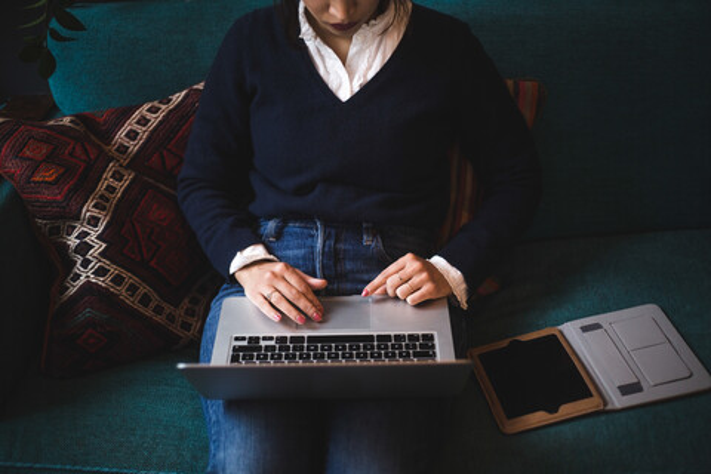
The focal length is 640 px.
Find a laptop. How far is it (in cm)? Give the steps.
Pixel: (332, 353)
Edges: (178, 365), (468, 362)
Span in pixels = sqrt((468 - 178)^2 + (365 - 362)^2) = 290 px
Physical span ≈ 33.4 cm
Depth = focal length * physical span / span in pixels = 640 * 33.4 / 290 = 73.7 cm
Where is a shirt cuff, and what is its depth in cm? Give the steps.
Pixel: (452, 280)
Edges: (436, 255), (465, 308)
Span in pixels = sqrt((465 - 436)^2 + (308 - 255)^2) = 60 px
Physical span ≈ 7.8 cm
Depth = focal length * physical span / span in pixels = 640 * 7.8 / 60 = 83.2 cm
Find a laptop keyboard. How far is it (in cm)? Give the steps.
Pixel: (332, 348)
Edges: (231, 350), (436, 345)
Span in pixels = sqrt((436 - 231)^2 + (350 - 345)^2) = 205 px
Physical span ≈ 23.7 cm
Depth = focal length * physical span / span in pixels = 640 * 23.7 / 205 = 74.0 cm
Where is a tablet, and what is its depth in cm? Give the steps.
Pixel: (533, 381)
Edges: (474, 366), (602, 397)
Span in pixels = sqrt((602 - 474)^2 + (397 - 366)^2) = 132 px
Physical span ≈ 17.1 cm
Depth = focal length * physical span / span in pixels = 640 * 17.1 / 132 = 82.9 cm
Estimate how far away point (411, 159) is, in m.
0.859
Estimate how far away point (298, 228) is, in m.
0.875
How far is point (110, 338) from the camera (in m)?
0.860
